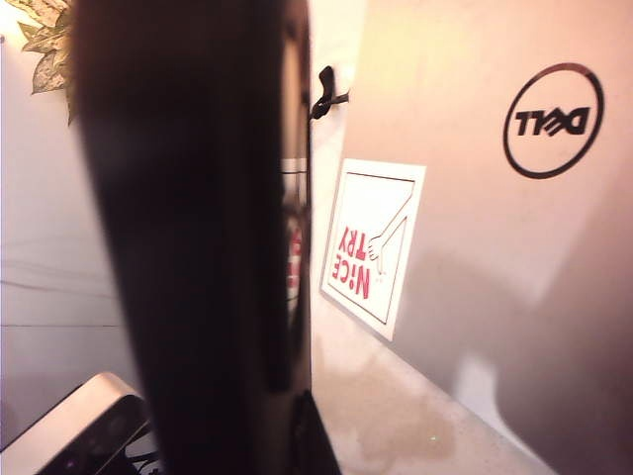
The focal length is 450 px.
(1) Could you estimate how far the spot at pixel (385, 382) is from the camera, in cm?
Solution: It's roughly 27.0 centimetres from the lens.
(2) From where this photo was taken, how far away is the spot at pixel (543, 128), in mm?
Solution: Roughly 159 millimetres from the viewpoint.
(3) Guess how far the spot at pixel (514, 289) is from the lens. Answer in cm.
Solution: The camera is 16.4 centimetres from the spot at pixel (514, 289).
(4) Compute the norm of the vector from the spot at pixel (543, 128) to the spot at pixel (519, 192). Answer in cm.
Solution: roughly 2.4 centimetres
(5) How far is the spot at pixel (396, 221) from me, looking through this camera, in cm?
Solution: The depth is 23.8 centimetres.
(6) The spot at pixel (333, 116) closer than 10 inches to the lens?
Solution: no
